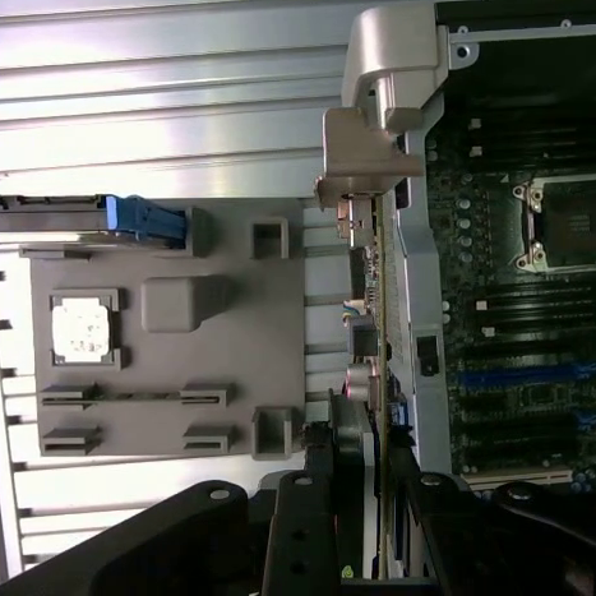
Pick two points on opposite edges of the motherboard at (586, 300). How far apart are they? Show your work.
Physical span ≈ 30.2 cm
Opposite edges: (582, 108), (591, 489)
Apparent span = √((591 - 582)² + (489 - 108)²) = 381 px
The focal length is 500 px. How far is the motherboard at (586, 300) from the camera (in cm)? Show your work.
Depth = focal length × physical span / apparent span = 500 × 30.2 / 381 = 39.6 cm
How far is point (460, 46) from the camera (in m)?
0.239
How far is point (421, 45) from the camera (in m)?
0.235
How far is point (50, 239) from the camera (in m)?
0.257
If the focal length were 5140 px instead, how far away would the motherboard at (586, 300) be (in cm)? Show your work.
Depth = focal length × physical span / apparent span = 5140 × 30.2 / 381 = 407.4 cm
